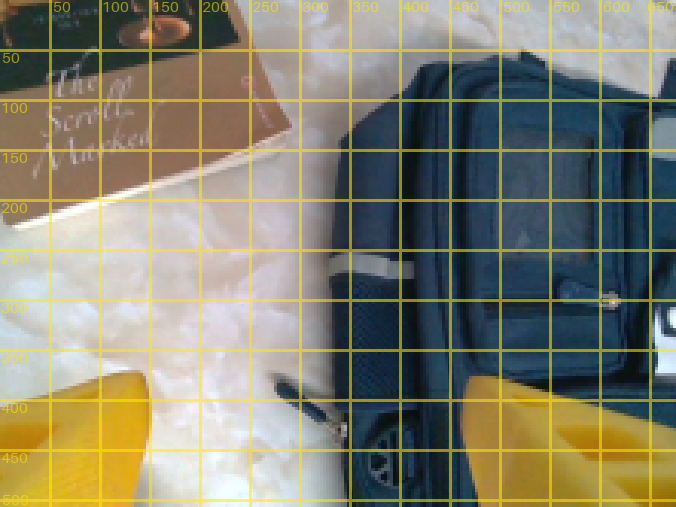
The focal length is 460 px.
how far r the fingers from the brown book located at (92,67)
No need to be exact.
21 cm
